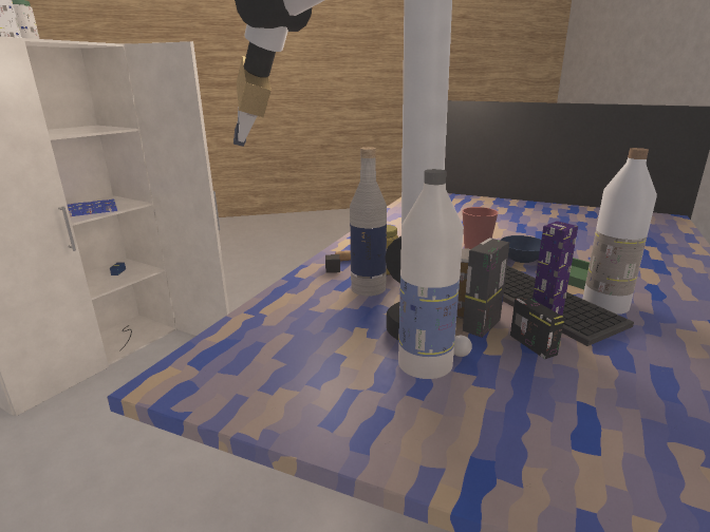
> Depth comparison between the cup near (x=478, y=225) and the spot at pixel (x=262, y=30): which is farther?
cup near (x=478, y=225)
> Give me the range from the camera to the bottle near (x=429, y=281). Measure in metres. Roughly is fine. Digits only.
0.64
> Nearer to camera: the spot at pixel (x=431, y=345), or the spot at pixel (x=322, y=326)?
spot at pixel (x=431, y=345)
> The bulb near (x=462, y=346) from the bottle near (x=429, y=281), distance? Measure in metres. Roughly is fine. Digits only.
0.16
